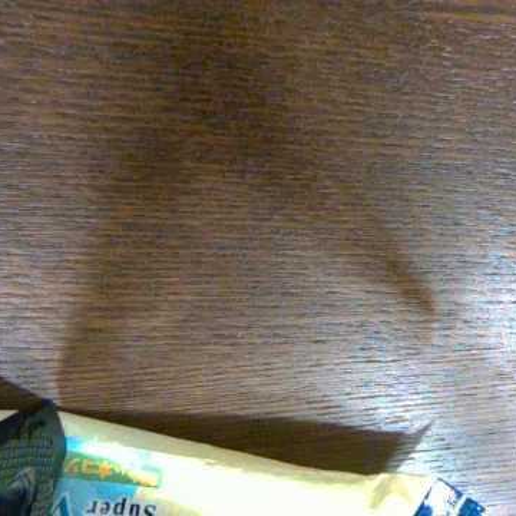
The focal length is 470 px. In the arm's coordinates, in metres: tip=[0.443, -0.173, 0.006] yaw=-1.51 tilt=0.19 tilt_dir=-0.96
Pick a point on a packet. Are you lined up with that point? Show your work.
Packet: at (136, 472)
Spot straight below the gripper: (281, 384)
Offset right in the image ≈ -0.033 m
Offset up in the image ≈ -0.014 m
Image right, in the arm's axes = (cos(yaw), sin(yaw)) = (cos(-1.51), sin(-1.51)) = (0.061, -0.998)
Image up, in the arm's axes = (-sin(yaw), cos(yaw)) = (0.998, 0.061)
Move = offset right × image right + offset up × image up = -0.033 × (0.061, -0.998) + (-0.014) × (0.998, 0.061) = (-0.016, 0.032) m
Target = tip + move = (0.443, -0.173) + (-0.016, 0.032) = (0.427, -0.141) m
Distance to move = √((-0.016)² + 0.032²) = 0.036 m
Lined up (within 0.02 m)? 0.036 ≥ 0.02, so no
